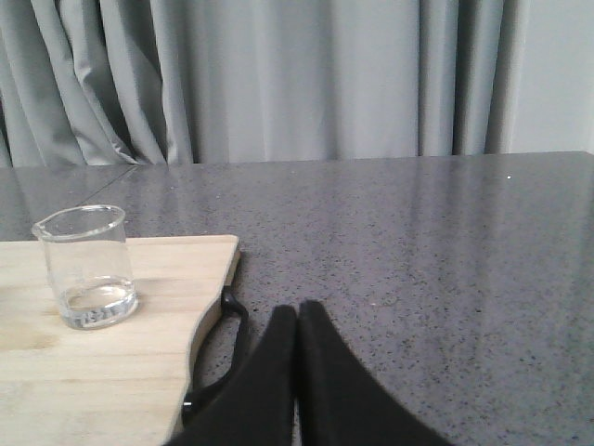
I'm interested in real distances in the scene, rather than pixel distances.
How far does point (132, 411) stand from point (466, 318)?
8.00 inches

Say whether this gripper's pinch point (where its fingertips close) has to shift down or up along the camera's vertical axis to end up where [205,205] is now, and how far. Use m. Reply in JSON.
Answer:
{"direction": "up", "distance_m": 0.040}

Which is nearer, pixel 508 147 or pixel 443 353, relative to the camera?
pixel 443 353

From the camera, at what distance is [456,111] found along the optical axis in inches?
27.02

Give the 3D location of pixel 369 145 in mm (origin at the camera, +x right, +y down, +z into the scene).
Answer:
(106, -103, 692)

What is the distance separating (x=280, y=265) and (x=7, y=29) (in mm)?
548

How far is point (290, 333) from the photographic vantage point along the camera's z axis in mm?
96

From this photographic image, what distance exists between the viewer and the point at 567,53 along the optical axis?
2.063 ft

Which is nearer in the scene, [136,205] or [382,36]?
[136,205]

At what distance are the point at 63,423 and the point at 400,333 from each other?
0.607ft

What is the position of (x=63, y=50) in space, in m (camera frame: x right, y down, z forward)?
(-0.327, -0.224, 0.633)

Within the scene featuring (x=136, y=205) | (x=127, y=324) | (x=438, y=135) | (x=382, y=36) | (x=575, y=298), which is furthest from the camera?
(x=438, y=135)

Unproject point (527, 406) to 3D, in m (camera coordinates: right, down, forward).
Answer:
(0.111, 0.094, 0.223)

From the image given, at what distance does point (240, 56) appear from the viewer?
670 mm

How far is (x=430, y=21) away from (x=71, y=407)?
0.613m

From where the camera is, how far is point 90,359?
0.796 feet

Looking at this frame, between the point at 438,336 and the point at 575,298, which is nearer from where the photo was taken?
the point at 438,336

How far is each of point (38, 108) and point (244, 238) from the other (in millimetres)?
449

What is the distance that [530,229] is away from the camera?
0.422m

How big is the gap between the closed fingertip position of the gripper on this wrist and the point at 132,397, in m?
0.136

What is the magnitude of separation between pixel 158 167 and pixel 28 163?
0.703 feet

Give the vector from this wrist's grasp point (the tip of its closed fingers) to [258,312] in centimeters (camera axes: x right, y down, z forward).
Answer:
(-2.9, 3.6, 19.2)

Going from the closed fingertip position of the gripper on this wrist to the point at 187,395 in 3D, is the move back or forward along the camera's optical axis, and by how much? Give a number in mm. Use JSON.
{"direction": "forward", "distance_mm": 99}

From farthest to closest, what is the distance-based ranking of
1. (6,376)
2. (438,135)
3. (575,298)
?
(438,135) > (575,298) > (6,376)

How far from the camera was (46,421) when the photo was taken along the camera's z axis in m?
0.202

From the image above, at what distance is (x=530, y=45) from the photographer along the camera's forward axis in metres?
0.629

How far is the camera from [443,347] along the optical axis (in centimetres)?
26.7
